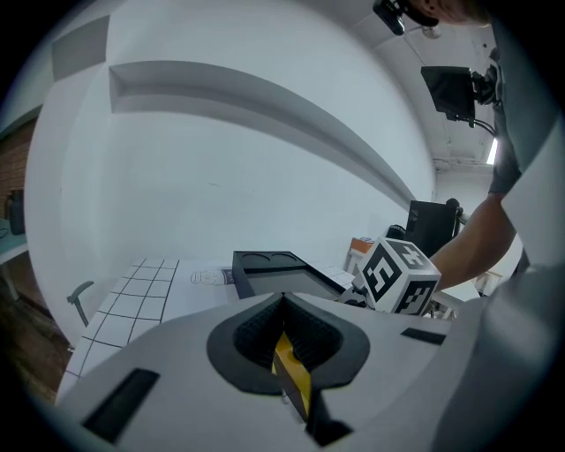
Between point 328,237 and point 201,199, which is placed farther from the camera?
point 328,237

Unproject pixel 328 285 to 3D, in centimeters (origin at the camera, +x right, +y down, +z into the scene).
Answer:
(11.8, 15.1, 31.6)

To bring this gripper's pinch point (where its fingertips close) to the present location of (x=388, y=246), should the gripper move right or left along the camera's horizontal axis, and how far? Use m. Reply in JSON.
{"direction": "right", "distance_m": 0.112}

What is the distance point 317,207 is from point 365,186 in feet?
1.81

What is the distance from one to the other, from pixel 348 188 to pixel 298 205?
0.43 metres

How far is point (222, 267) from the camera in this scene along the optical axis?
43.0 centimetres

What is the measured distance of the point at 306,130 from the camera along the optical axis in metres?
0.64

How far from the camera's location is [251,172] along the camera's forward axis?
1.869ft

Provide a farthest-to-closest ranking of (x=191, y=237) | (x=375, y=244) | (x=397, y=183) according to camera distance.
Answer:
1. (x=397, y=183)
2. (x=191, y=237)
3. (x=375, y=244)

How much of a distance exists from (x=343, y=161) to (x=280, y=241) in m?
0.68

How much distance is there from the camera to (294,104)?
0.49 m

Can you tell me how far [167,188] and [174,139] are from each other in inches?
8.03

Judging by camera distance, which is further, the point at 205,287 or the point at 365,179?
the point at 365,179

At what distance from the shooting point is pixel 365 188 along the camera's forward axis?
0.96 meters

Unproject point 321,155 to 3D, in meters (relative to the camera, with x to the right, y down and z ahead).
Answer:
(0.228, -0.420, 0.716)

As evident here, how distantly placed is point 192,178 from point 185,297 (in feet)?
1.47

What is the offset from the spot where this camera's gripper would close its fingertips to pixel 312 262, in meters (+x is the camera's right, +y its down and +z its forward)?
(0.138, 0.128, 0.541)

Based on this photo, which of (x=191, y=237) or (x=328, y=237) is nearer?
(x=191, y=237)

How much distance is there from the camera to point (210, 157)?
48.1 centimetres

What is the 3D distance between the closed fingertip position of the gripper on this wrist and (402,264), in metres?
0.11

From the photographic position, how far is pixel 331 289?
30.3cm

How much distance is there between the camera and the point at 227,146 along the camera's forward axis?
49.9 centimetres

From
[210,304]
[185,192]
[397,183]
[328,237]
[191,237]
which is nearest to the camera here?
[210,304]

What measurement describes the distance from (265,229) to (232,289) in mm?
364

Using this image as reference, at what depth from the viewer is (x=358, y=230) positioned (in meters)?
1.02

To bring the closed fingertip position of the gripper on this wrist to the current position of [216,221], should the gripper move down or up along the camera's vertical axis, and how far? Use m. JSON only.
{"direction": "up", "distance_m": 0.078}

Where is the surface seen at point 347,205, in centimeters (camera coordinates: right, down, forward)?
(46.1, -15.5, 89.5)
